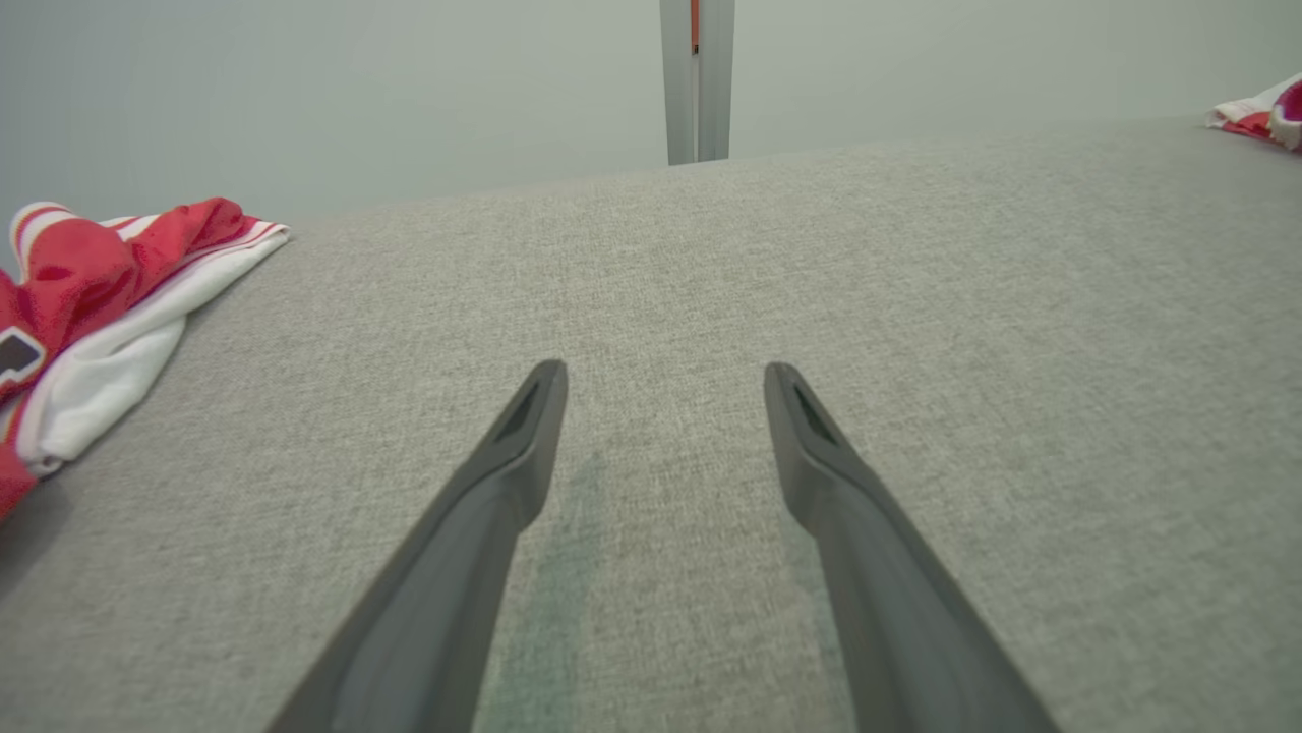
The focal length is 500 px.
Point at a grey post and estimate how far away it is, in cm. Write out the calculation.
Location: (697, 80)
Endpoints: (663, 82), (730, 82)
Size in the image = 730 - 663 = 67 px
Actual size ≈ 7.6 cm
Depth = focal length · actual size / size in the image = 500 · 7.6 / 67 = 56.7 cm
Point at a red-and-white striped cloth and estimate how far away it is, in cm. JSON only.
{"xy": [96, 304], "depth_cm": 15.3}
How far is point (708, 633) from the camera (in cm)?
9.0
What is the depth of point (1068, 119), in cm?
65.5
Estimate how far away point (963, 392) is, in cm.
12.8
